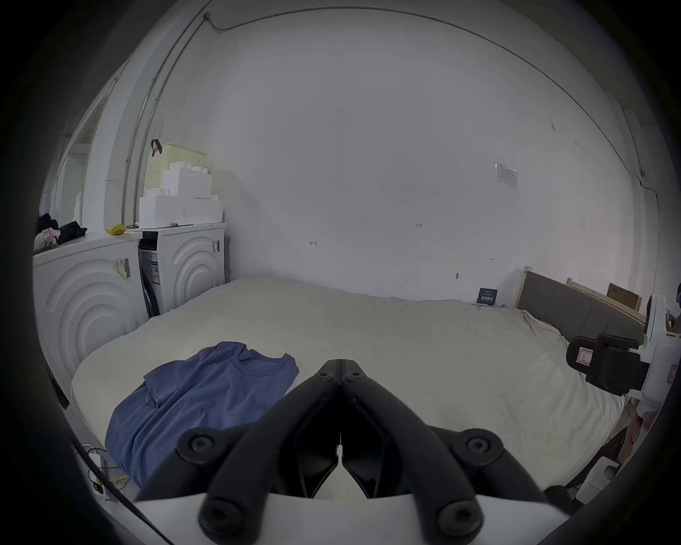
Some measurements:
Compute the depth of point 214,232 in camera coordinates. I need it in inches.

41.7

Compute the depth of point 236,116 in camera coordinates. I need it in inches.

43.1

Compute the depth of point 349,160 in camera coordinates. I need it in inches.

44.6

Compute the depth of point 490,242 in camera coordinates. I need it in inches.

45.7

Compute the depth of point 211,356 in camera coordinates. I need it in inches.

17.7

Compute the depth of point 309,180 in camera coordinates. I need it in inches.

46.5

